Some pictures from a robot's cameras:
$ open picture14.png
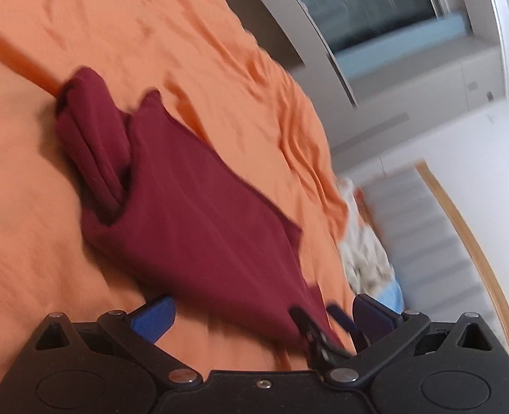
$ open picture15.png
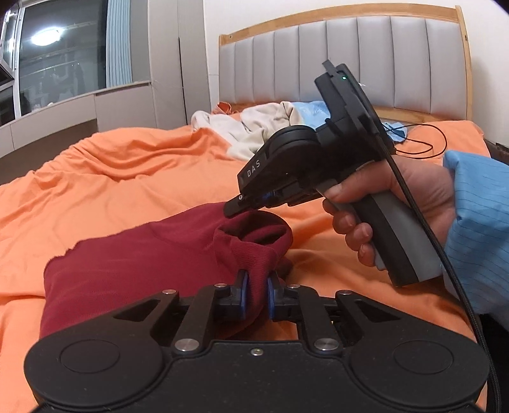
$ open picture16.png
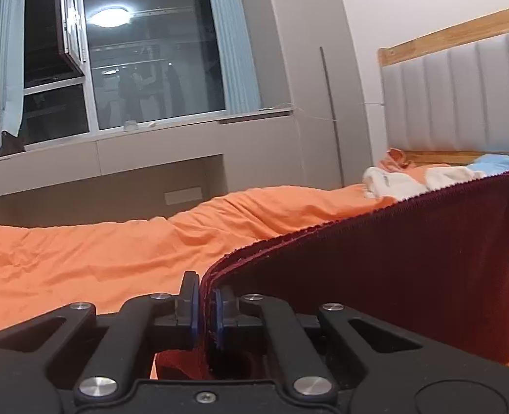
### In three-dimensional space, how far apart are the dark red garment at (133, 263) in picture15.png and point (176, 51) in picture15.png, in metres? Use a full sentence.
The estimated distance from point (176, 51) in picture15.png to the dark red garment at (133, 263) in picture15.png is 2.01m.

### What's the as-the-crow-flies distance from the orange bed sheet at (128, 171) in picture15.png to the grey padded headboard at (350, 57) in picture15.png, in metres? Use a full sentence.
The straight-line distance between the orange bed sheet at (128, 171) in picture15.png and the grey padded headboard at (350, 57) in picture15.png is 1.01m.

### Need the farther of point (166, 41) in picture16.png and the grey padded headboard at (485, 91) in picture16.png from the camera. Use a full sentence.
Of point (166, 41) in picture16.png and the grey padded headboard at (485, 91) in picture16.png, the more remote from the camera is point (166, 41) in picture16.png.

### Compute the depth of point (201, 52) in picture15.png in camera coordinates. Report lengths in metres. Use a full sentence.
The camera depth at point (201, 52) in picture15.png is 1.67m.

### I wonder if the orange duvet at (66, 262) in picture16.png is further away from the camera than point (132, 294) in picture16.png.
Yes

